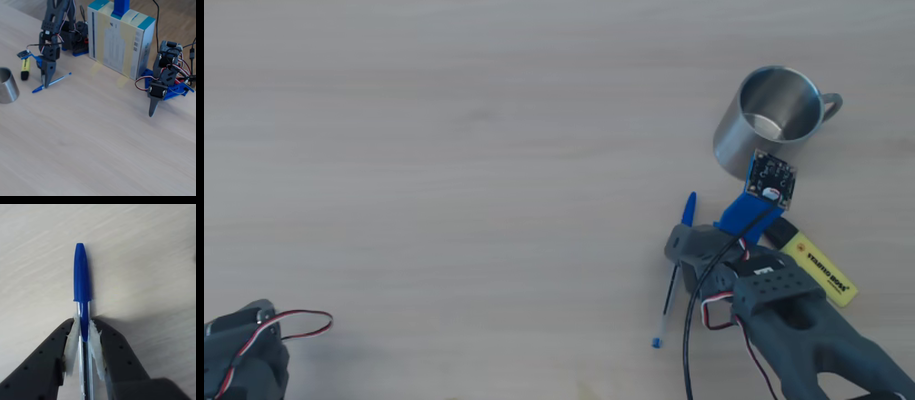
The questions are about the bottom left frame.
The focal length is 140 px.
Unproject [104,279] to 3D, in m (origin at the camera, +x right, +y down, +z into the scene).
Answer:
(0.005, -0.017, 0.111)

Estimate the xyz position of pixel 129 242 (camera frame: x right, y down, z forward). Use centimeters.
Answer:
(2.2, -4.2, 10.7)

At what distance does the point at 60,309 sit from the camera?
4.69 inches

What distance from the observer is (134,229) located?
106 mm

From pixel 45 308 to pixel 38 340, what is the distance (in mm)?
30

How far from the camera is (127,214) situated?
10.5cm

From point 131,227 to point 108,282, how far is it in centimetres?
4.0

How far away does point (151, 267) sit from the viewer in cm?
10.8

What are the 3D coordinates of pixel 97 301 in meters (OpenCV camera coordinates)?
(0.000, 0.000, 0.113)

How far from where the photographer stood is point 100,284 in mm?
111

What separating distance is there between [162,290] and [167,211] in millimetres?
52

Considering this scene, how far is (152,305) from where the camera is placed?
0.358 ft

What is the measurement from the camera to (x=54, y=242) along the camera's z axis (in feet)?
0.37

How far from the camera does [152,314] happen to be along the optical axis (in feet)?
0.36

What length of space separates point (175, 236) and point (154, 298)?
4.3 cm

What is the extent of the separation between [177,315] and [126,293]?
0.04m

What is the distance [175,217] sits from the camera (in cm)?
10.4

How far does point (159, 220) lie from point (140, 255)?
0.02 meters
